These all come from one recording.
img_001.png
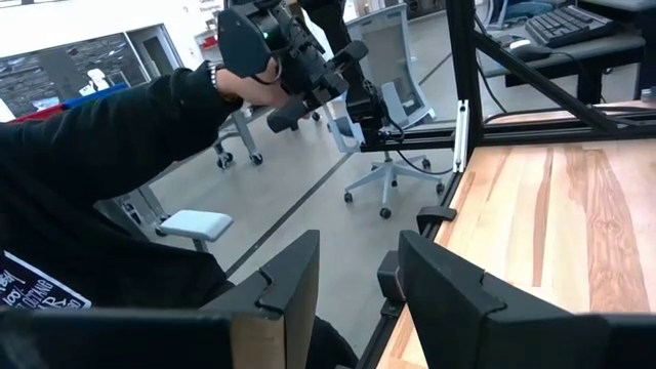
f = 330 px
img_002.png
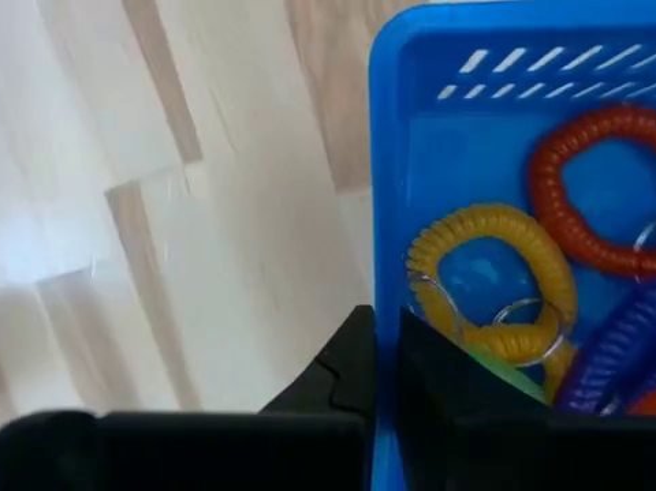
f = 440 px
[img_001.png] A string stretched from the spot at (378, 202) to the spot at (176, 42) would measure 442 centimeters.
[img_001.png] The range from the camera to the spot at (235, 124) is 360 centimeters.
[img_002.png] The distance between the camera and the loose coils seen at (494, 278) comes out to 14 centimeters.
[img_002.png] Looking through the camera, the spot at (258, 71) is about 15 centimeters away.
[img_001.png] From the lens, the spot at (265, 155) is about 393 centimeters away.
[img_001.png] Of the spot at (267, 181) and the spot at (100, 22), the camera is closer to the spot at (267, 181).
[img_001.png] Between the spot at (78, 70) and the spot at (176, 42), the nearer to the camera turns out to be the spot at (78, 70).
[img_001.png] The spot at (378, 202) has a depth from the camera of 228 centimeters.
